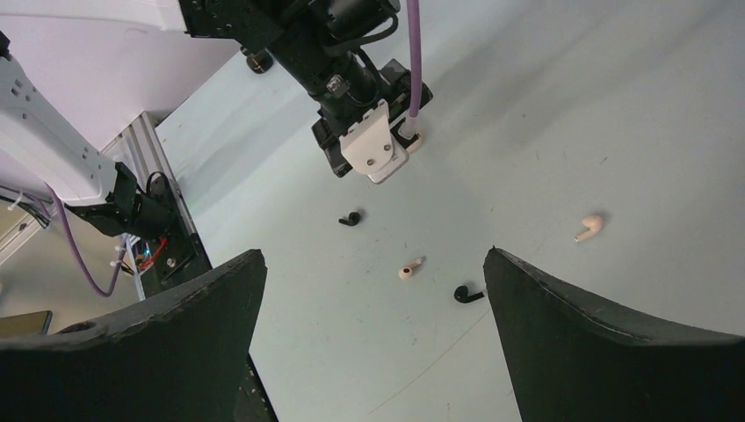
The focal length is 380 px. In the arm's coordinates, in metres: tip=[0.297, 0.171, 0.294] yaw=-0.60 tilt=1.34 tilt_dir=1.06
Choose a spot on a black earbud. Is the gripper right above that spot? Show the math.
Black earbud: at (464, 298)
Spot straight below the gripper: (471, 339)
Gap right in the picture ~ -0.003 m
Gap up in the picture ~ 0.042 m
Picture right, in the arm's axes = (cos(yaw), sin(yaw)) = (cos(-0.60), sin(-0.60)) = (0.825, -0.565)
Picture up, in the arm's axes = (-sin(yaw), cos(yaw)) = (0.565, 0.825)
Move = gap right * picture right + gap up * picture up = -0.003 * (0.825, -0.565) + 0.042 * (0.565, 0.825) = (0.021, 0.036) m
Goal = tip + move = (0.297, 0.171) + (0.021, 0.036) = (0.318, 0.207) m
Distance to move = sqrt(0.021**2 + 0.036**2) = 0.042 m
Lined up (within 0.02 m)? 0.042 >= 0.02, so no
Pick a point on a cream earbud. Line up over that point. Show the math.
Cream earbud: at (590, 221)
Spot straight below the gripper: (471, 339)
Gap right in the picture ~ 0.132 m
Gap up in the picture ~ 0.108 m
Picture right, in the arm's axes = (cos(yaw), sin(yaw)) = (cos(-0.60), sin(-0.60)) = (0.825, -0.565)
Picture up, in the arm's axes = (-sin(yaw), cos(yaw)) = (0.565, 0.825)
Move = gap right * picture right + gap up * picture up = 0.132 * (0.825, -0.565) + 0.108 * (0.565, 0.825) = (0.170, 0.015) m
Goal = tip + move = (0.297, 0.171) + (0.170, 0.015) = (0.467, 0.186) m
Distance to move = sqrt(0.170**2 + 0.015**2) = 0.171 m
Lined up already (within 0.02 m)? 0.171 >= 0.02, so no
